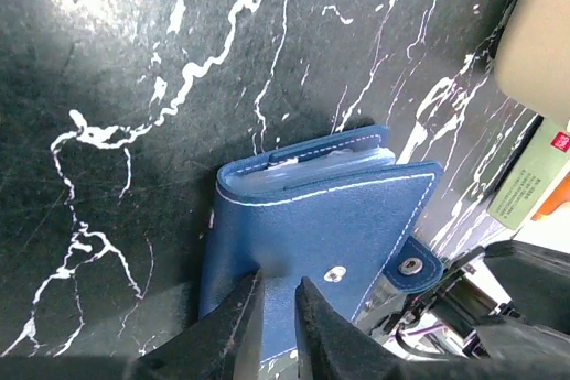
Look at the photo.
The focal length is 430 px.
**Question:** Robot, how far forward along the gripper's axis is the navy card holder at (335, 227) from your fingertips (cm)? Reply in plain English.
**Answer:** In the pointing direction, the distance still to close between the jaws and the navy card holder at (335, 227) is 0.7 centimeters.

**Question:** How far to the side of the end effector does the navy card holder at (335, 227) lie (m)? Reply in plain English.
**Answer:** The left/right gap between the gripper fingers and the navy card holder at (335, 227) measures 0.019 meters right.

